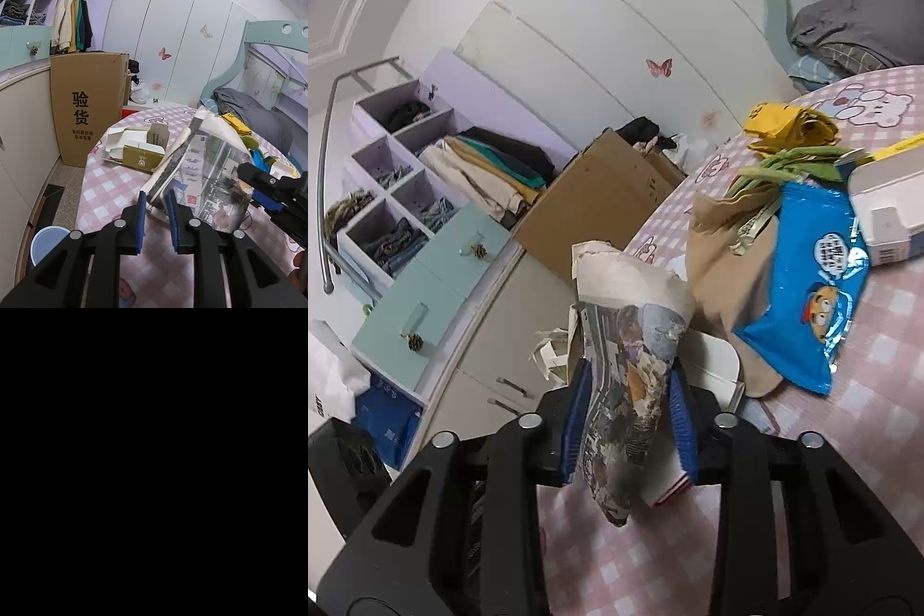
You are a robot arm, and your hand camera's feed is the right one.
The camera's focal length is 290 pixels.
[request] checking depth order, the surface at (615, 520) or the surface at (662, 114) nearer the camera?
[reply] The surface at (615, 520)
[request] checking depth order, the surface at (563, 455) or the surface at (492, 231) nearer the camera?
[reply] The surface at (563, 455)
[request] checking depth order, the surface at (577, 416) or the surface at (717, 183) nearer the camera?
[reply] The surface at (577, 416)
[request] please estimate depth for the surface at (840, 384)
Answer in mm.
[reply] Roughly 89 mm
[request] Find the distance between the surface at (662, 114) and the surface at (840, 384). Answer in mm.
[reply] Roughly 1425 mm
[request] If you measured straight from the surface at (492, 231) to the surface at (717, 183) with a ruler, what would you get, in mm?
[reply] Roughly 974 mm
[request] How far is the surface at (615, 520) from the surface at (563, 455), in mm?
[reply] Roughly 65 mm
